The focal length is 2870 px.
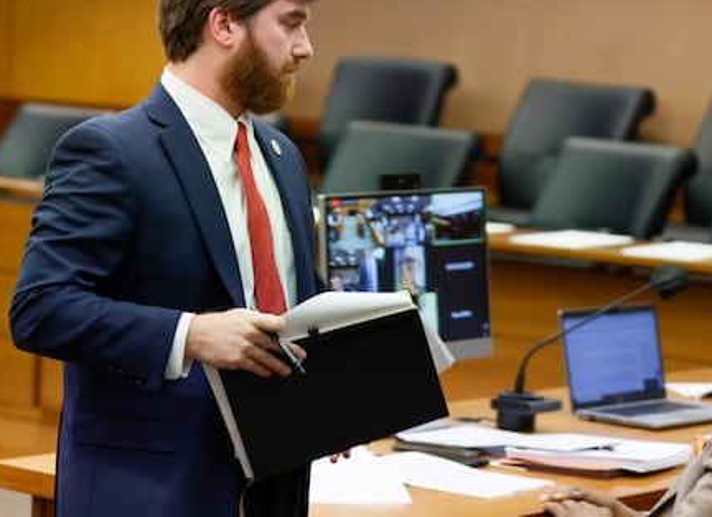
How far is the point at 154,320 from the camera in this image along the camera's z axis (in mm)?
3274

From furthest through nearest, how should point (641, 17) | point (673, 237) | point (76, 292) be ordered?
point (641, 17), point (673, 237), point (76, 292)

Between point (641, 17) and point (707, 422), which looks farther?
point (641, 17)

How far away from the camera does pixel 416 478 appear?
15.4 ft

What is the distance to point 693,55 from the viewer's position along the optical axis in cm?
1296

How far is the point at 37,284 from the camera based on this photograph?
3298 millimetres

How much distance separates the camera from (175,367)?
3.31m

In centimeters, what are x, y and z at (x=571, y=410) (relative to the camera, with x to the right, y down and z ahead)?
(45, 32, 602)

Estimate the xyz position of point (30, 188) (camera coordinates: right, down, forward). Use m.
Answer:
(-1.13, -0.24, 9.95)

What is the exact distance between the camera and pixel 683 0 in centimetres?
1298

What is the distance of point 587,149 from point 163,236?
7.40 meters

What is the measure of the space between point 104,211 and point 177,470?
33 cm

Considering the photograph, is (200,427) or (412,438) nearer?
(200,427)

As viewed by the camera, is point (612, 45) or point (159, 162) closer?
point (159, 162)

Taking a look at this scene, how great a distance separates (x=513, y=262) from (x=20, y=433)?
1948 millimetres

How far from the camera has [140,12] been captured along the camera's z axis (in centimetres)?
1562

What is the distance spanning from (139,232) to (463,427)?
219cm

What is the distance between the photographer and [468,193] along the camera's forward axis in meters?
5.80

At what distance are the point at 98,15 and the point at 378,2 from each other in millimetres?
2010

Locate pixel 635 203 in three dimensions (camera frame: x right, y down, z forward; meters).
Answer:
(1.00, -0.20, 10.31)

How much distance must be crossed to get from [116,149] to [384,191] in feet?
7.35

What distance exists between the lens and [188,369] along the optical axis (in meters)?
3.36

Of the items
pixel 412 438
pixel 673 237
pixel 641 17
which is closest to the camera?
pixel 412 438
